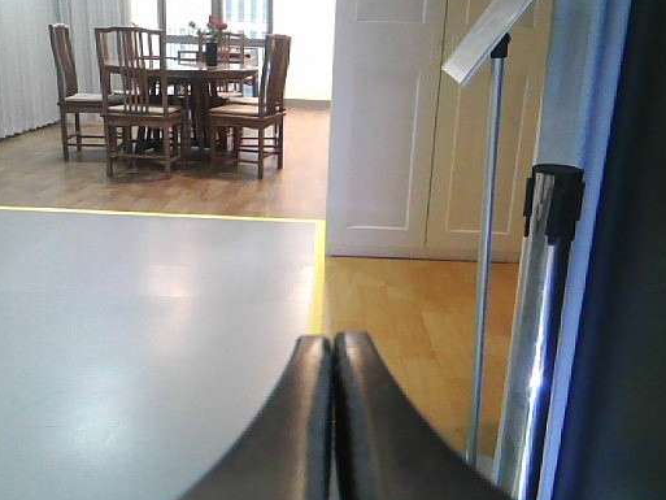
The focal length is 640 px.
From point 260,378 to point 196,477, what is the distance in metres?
0.470

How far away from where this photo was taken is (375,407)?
3.50 inches

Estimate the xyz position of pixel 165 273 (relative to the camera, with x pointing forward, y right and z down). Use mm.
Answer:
(2865, -749, 105)

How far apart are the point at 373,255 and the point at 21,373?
5.323 feet

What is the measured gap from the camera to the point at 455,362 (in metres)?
2.187

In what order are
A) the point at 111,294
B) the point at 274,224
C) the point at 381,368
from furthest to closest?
the point at 274,224 > the point at 111,294 > the point at 381,368

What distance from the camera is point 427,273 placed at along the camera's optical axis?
9.644ft

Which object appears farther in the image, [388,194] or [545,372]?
[388,194]

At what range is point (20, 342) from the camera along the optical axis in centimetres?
224.1

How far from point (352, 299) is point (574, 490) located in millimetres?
1502

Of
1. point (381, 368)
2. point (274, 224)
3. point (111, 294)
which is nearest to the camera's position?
point (381, 368)

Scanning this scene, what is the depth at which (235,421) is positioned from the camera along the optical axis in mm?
1818

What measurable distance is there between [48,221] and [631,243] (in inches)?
128.71

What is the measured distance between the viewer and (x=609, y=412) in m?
1.051

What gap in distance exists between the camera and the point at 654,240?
3.088 ft

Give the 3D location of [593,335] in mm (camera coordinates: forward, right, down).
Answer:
(1093, 441, 144)

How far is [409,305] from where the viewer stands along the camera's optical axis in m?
2.609

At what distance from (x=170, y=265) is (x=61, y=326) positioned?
0.676 meters

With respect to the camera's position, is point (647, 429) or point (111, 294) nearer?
point (647, 429)

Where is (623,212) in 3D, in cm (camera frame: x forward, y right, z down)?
(104.7, 47.6, -6.2)

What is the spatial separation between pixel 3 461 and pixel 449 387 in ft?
4.149

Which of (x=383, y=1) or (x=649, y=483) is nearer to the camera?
(x=649, y=483)

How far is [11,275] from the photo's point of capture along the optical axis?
9.259 ft
